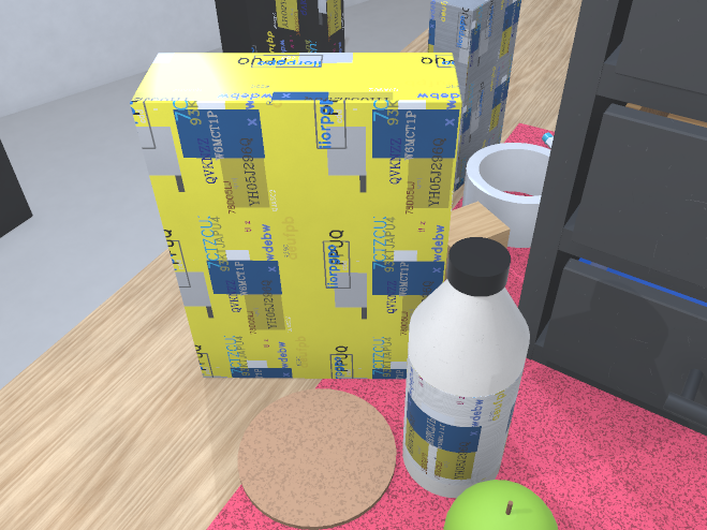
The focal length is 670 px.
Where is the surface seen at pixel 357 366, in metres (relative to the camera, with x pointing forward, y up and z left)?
(0.475, -0.072, -0.003)

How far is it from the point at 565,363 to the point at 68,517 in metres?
0.339

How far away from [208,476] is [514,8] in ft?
1.539

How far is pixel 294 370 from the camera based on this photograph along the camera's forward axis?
18.91 inches

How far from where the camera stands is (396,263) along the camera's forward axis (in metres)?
0.410

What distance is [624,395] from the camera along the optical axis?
0.464 metres

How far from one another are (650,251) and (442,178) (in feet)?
0.411

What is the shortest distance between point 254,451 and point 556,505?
19.4 cm

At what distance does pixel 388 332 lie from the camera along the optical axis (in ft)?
1.479

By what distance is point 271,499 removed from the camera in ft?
1.347

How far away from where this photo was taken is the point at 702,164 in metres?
0.332

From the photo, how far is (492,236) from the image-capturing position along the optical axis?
0.546 metres

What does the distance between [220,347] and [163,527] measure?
121 millimetres

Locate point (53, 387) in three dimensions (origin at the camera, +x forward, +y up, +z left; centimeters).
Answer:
(48.7, -8.9, 21.8)

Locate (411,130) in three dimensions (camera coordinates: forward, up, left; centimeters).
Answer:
(34.9, 7.0, -3.0)

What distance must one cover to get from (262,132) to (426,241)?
0.116 m

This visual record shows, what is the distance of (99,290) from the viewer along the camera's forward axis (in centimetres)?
190.4

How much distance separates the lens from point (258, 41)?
5.778ft
